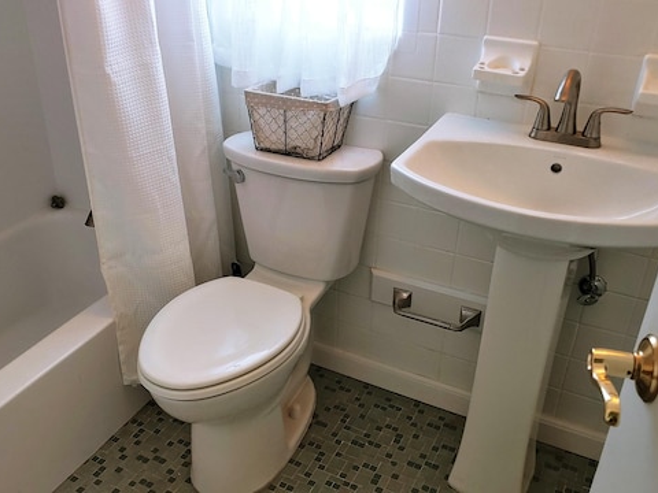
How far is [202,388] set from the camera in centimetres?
129

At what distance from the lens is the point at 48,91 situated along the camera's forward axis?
6.62 feet

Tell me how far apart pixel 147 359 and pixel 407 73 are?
0.88 m

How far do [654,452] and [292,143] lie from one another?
1117mm

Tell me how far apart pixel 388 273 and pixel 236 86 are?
646 millimetres

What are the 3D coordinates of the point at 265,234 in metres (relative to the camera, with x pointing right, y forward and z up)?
(-0.17, 1.70, 0.03)

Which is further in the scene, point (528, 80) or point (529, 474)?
point (529, 474)

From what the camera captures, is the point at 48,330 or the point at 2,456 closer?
the point at 2,456

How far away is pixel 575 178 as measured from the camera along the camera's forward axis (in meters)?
1.33

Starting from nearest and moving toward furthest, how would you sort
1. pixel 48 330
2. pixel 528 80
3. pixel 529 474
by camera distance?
pixel 528 80 → pixel 529 474 → pixel 48 330

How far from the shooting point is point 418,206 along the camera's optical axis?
1.66m

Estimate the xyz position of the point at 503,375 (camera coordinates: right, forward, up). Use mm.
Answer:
(390, 1460, -290)

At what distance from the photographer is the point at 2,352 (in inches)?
77.2

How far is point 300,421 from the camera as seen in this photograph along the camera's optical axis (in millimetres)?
1782

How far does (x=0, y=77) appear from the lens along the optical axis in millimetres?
1908

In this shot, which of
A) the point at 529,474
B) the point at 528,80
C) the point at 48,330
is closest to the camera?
the point at 528,80

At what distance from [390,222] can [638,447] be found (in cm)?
110

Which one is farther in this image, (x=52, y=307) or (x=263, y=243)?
(x=52, y=307)

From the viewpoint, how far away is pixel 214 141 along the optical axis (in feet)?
5.63

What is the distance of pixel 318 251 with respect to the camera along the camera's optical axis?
165cm

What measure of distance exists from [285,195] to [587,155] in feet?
2.27

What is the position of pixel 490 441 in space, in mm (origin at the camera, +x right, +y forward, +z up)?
(381, 1544, -464)

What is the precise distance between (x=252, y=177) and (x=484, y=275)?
2.11 feet
